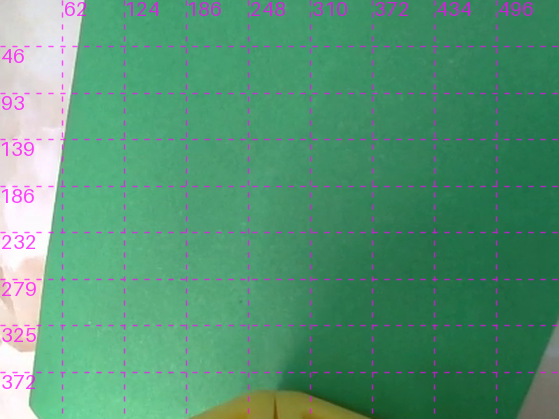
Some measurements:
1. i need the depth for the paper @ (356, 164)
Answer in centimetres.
8.2
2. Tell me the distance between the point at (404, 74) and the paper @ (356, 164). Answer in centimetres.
1.5
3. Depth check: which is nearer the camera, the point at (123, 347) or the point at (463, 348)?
point at (463, 348)
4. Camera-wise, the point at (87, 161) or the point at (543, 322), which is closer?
point at (543, 322)
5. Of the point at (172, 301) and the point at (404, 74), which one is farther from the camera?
point at (172, 301)
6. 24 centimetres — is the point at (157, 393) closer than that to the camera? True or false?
true
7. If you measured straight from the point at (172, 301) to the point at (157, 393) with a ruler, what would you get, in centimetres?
2.1
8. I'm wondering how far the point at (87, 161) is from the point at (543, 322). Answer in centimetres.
9.0
